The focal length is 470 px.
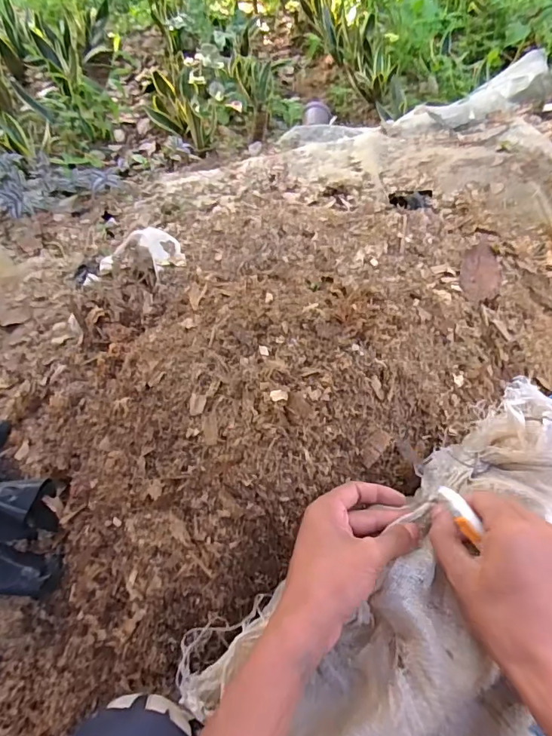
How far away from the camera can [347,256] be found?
909 mm

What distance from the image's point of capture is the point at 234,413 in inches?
20.14

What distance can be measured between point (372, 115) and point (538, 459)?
7.426 feet

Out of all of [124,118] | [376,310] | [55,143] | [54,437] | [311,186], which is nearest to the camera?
[376,310]

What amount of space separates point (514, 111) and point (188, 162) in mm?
1286

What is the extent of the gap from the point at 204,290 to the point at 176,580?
464 millimetres

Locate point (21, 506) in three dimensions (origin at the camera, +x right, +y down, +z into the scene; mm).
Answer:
(-345, 188, 639)

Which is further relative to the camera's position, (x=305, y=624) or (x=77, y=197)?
(x=77, y=197)

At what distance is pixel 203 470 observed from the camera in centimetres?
50.4

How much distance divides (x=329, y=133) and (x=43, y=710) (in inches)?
64.85

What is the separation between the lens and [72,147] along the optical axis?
7.553ft

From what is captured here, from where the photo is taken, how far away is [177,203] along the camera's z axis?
4.532 ft

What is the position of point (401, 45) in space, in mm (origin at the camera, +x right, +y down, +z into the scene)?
(622, -1596, 2331)

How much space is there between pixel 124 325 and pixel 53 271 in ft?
1.737

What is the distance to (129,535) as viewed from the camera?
0.577 meters

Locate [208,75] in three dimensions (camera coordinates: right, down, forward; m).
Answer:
(-0.332, -1.441, 2.316)

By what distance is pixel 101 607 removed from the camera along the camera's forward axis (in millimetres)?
587

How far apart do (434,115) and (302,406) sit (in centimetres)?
146.6

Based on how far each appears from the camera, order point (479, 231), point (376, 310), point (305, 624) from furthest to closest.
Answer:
point (479, 231) → point (376, 310) → point (305, 624)

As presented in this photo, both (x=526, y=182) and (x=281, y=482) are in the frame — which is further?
(x=526, y=182)

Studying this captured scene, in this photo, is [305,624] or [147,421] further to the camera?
[147,421]

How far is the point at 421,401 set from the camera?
539mm

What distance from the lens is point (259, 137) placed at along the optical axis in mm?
1613
